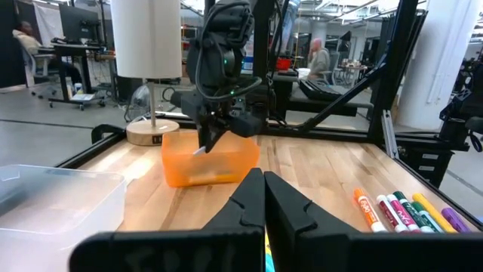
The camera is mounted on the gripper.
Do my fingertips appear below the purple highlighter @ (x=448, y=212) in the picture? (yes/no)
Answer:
No.
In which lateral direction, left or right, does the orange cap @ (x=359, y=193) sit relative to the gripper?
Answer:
Right.
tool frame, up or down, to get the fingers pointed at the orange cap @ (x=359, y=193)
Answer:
Down.
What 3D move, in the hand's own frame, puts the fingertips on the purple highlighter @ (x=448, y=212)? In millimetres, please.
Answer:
281 millimetres right, 161 millimetres down, 192 millimetres forward.
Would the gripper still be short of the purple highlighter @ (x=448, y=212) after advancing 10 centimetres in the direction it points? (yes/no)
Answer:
Yes.
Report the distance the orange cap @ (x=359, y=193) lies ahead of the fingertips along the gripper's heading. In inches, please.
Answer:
9.6 inches.
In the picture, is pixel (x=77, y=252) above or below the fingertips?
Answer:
Below.
